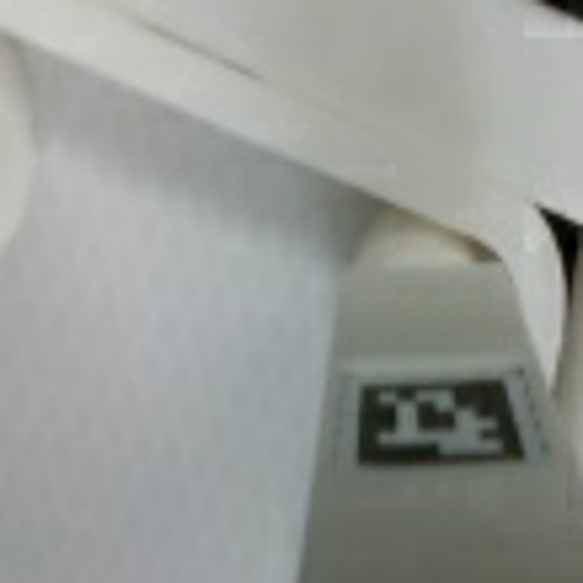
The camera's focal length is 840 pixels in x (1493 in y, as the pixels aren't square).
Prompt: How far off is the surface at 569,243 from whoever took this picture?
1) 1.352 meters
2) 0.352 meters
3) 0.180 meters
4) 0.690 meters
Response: 3)

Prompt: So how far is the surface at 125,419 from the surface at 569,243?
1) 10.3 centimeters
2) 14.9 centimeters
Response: 1)

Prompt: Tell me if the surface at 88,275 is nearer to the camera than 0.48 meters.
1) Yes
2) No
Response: 1)

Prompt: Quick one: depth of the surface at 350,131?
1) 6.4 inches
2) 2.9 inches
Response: 1)

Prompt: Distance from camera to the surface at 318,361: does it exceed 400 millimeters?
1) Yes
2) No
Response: 2)

